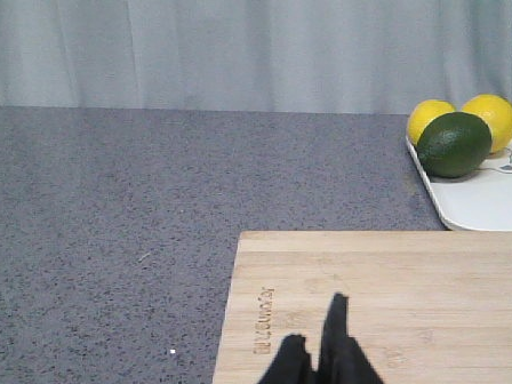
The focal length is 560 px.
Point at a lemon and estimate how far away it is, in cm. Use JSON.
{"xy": [498, 113], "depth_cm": 62.5}
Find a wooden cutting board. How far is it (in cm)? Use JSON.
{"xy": [480, 326], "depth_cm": 36.1}
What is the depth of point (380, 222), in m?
0.516
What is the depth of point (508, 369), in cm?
32.7
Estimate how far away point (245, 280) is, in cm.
39.9
